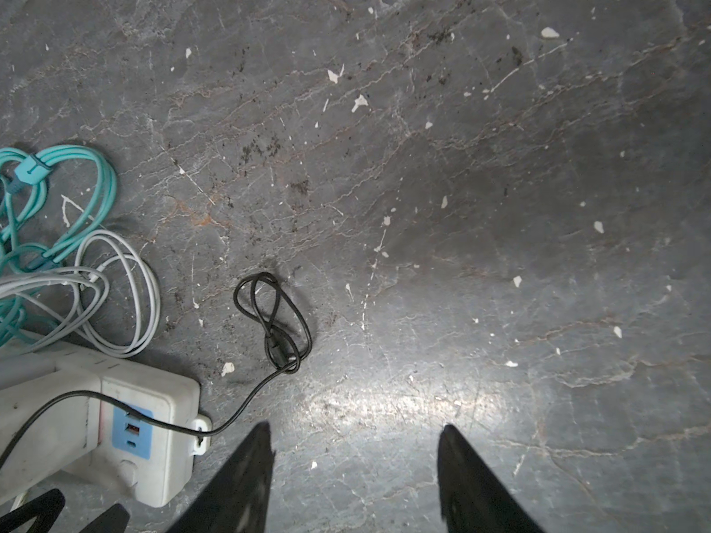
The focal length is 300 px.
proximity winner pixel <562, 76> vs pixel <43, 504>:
Pixel <562, 76>.
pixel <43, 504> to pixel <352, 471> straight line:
22 cm.
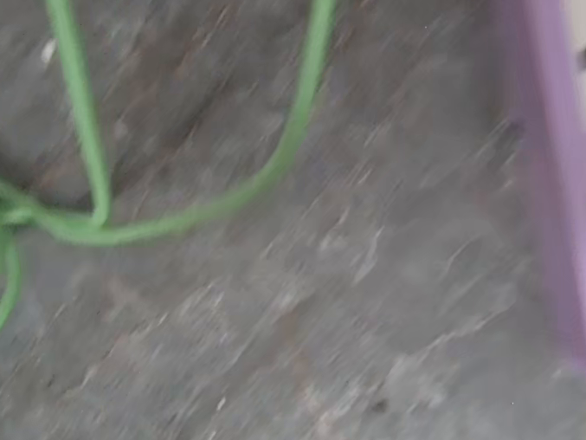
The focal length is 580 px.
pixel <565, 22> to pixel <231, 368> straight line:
13 cm.
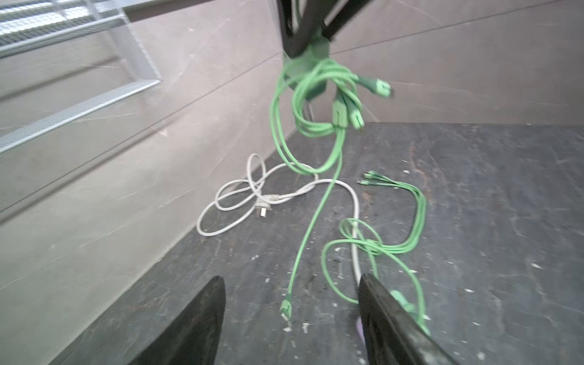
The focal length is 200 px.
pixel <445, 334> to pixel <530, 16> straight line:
52 cm.
